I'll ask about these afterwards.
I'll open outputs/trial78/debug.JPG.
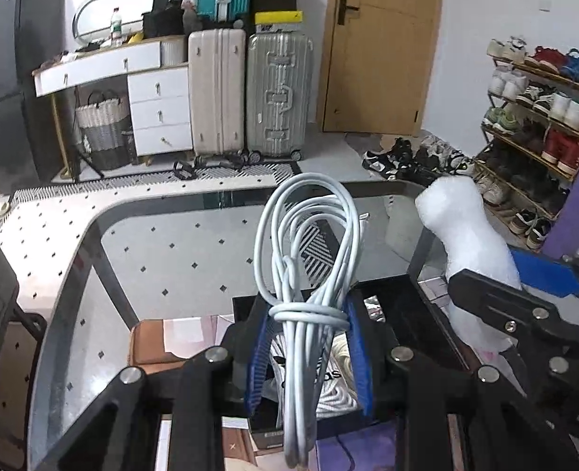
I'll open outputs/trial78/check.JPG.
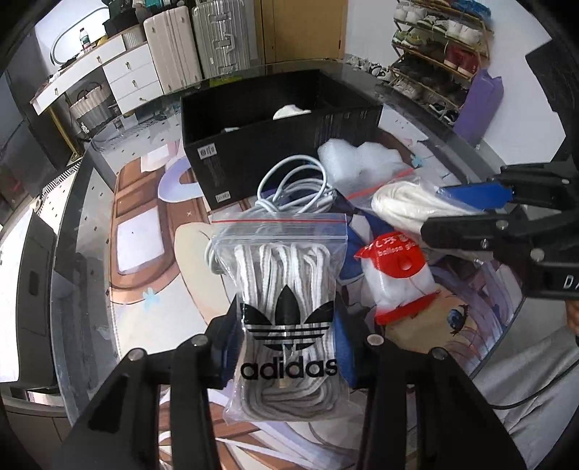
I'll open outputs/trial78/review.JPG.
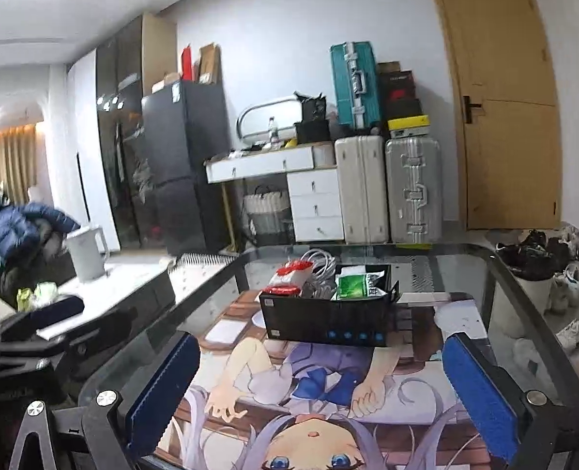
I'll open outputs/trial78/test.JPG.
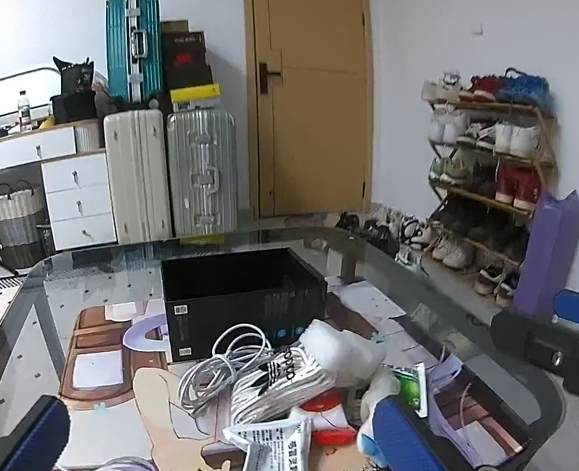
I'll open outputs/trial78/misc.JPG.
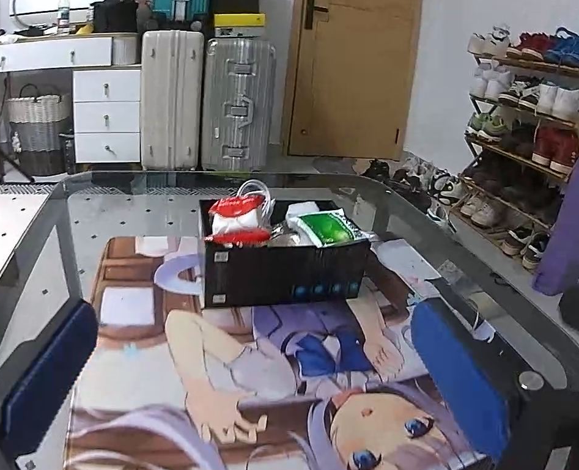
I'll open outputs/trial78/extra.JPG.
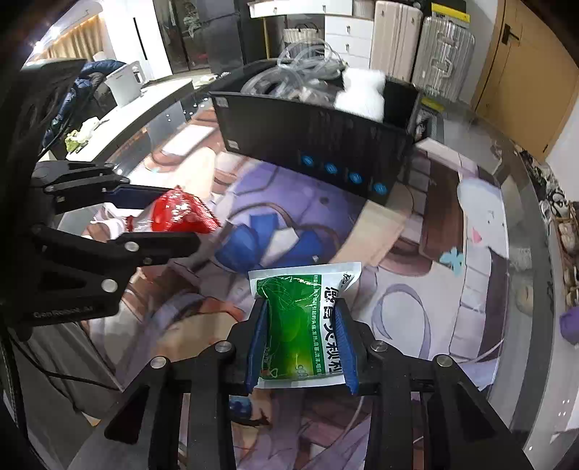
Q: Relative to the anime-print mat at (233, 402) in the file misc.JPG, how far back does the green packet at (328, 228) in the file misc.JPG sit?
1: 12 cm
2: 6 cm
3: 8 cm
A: 1
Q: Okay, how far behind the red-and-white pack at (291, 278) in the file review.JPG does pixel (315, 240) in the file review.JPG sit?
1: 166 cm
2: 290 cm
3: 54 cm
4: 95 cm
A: 1
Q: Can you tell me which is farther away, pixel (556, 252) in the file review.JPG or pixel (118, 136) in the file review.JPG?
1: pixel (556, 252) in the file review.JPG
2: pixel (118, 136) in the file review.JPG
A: 2
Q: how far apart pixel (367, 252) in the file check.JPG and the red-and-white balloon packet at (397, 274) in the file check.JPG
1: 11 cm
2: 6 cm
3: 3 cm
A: 3
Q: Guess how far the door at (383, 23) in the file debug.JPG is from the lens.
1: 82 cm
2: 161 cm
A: 2
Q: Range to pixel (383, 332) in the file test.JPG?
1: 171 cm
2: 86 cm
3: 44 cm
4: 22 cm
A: 3
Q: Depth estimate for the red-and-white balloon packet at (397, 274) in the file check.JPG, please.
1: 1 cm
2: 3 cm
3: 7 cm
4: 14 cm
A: 4
